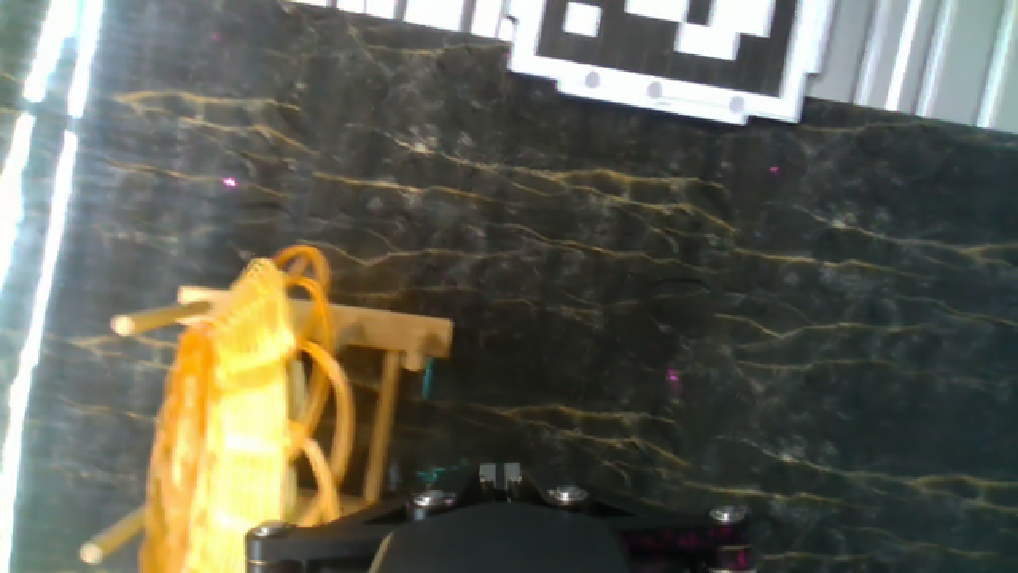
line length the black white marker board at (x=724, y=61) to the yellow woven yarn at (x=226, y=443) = 0.336 metres
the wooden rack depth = 0.415 metres
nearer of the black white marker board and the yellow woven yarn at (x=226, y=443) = The yellow woven yarn
